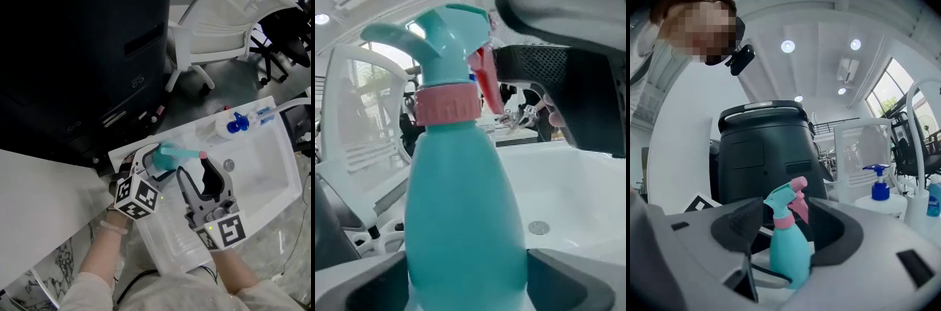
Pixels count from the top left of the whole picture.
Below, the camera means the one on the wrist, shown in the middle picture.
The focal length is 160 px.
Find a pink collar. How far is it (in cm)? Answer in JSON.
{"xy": [443, 104], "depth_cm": 7.6}
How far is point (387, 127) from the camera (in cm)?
65.0
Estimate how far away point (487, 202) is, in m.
0.083
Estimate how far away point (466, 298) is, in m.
0.085
